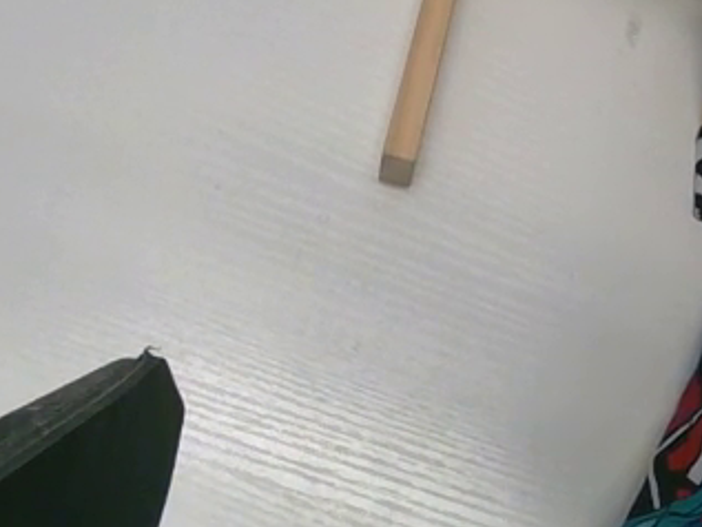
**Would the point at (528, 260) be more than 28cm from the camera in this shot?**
yes

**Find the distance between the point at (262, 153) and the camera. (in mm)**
The depth is 368mm.

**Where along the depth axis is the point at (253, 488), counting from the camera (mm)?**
328mm from the camera.

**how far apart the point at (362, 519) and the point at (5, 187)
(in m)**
I get 0.173m.

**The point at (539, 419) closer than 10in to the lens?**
no

